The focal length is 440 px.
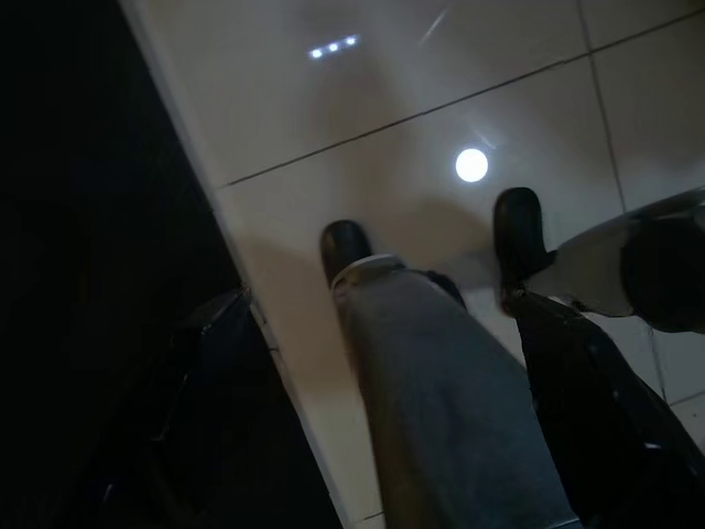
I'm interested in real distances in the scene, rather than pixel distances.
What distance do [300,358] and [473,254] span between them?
292mm

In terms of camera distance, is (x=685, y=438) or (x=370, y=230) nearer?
(x=685, y=438)

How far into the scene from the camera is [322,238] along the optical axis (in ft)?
2.02

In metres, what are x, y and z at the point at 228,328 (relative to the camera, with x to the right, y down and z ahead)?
(-0.027, 0.014, 0.095)

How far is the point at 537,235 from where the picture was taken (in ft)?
1.94

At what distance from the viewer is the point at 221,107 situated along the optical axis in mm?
577

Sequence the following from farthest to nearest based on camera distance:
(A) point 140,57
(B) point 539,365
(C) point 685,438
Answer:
1. (A) point 140,57
2. (B) point 539,365
3. (C) point 685,438

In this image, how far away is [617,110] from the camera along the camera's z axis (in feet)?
2.02

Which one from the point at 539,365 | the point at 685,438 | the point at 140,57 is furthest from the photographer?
the point at 140,57

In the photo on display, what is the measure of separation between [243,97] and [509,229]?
0.40 m

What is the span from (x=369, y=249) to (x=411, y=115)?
191 millimetres

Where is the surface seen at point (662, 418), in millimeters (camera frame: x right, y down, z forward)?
(49, 24, 69)

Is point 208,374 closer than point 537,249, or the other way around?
point 208,374

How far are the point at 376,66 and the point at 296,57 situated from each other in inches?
4.11

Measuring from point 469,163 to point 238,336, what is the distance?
57.0 cm

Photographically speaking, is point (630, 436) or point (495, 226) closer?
point (630, 436)

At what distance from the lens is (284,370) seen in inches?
24.95

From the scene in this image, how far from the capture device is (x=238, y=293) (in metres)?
0.10

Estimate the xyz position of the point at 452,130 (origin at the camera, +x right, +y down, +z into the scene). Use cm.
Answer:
(13.6, -18.5, 60.3)

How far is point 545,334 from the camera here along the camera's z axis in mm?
92

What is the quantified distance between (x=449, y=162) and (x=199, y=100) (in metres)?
0.34

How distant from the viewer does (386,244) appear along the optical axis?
62.7 cm

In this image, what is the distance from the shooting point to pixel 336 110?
591mm
